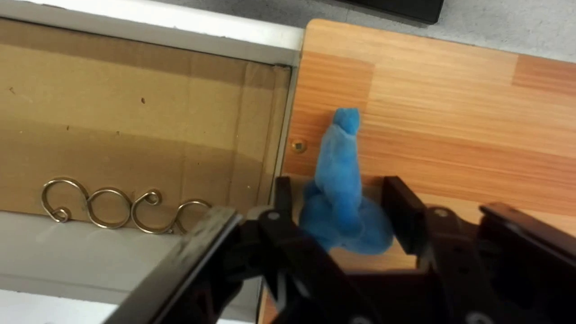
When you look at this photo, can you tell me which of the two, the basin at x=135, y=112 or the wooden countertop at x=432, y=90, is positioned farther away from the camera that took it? The basin
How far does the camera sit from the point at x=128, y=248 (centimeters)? 26.2 centimeters
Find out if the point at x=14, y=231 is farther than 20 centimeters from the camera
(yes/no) Yes
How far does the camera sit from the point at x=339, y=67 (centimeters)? 17.6 centimeters
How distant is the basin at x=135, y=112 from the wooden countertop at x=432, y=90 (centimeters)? 22.6 centimeters
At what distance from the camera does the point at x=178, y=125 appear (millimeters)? 276 millimeters
